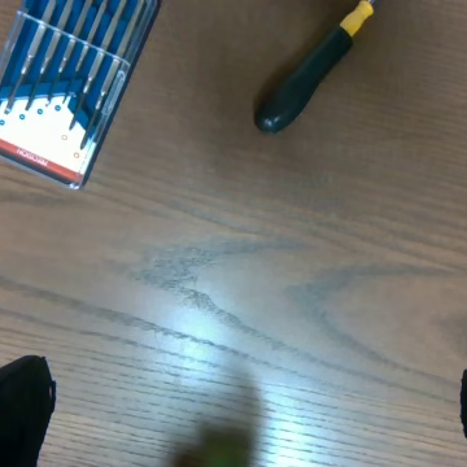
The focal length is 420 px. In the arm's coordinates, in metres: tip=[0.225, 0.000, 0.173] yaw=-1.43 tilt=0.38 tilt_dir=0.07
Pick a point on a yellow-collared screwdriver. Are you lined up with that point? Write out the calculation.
Yellow-collared screwdriver: at (287, 101)
Going straight down, the gripper lands at: (249, 262)
Error right in the image ~ 0.021 m
Error up in the image ~ 0.101 m
Image right, in the arm's axes = (cos(yaw), sin(yaw)) = (cos(-1.43), sin(-1.43)) = (0.140, -0.990)
Image up, in the arm's axes = (-sin(yaw), cos(yaw)) = (0.990, 0.140)
Move = error right * image right + error up * image up = 0.021 * (0.140, -0.990) + 0.101 * (0.990, 0.140) = (0.103, -0.007) m
Target = tip + move = (0.225, 0.000) + (0.103, -0.007) = (0.328, -0.007) m
Length of the move = sqrt(0.103**2 + (-0.007)**2) = 0.103 m
Lined up (within 0.02 m)? 0.103 >= 0.02, so no
